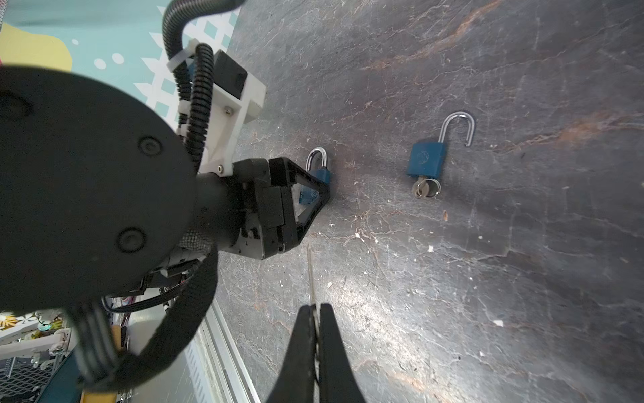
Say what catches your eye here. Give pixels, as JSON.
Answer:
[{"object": "thin metal blade", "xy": [311, 272]}]

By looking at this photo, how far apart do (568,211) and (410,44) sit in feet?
0.57

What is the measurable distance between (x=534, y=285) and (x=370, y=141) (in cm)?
15.4

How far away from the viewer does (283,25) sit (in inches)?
15.75

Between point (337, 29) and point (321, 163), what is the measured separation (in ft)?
0.56

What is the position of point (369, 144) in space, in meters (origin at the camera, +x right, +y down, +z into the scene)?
(0.052, -0.045, 0.224)

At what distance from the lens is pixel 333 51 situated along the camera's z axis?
29.0 centimetres

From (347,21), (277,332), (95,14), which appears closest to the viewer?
(277,332)

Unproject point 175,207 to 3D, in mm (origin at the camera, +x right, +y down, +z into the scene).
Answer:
(-44, 4, 70)

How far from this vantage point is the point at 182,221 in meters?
0.07

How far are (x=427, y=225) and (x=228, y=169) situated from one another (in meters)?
0.15

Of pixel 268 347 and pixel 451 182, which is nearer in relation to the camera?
pixel 451 182

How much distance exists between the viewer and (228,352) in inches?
12.55

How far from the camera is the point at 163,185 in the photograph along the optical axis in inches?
2.72

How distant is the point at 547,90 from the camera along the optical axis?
14.0 cm

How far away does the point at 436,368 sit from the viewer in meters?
0.15

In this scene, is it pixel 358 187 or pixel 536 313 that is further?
pixel 358 187

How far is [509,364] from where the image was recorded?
0.13m
